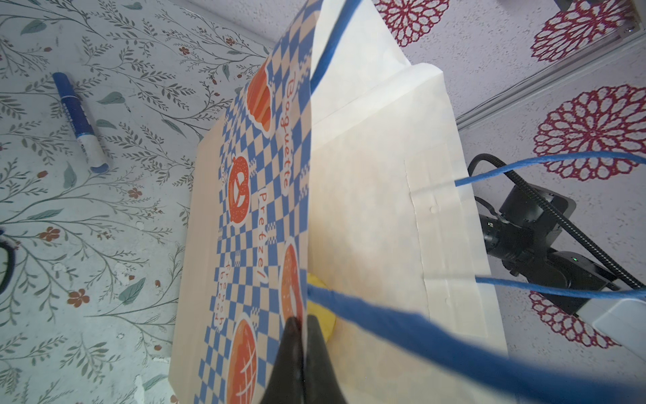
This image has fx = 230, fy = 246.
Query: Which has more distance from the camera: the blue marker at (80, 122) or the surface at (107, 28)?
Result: The surface at (107, 28) is further away.
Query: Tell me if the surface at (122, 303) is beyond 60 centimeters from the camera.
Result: no
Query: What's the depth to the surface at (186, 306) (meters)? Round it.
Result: 0.26 meters.
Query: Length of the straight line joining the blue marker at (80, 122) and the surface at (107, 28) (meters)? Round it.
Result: Just about 0.16 meters.
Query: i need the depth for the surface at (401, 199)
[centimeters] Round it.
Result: The depth is 24 centimeters.
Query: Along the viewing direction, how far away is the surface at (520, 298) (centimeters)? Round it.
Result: Somewhere near 61 centimeters.
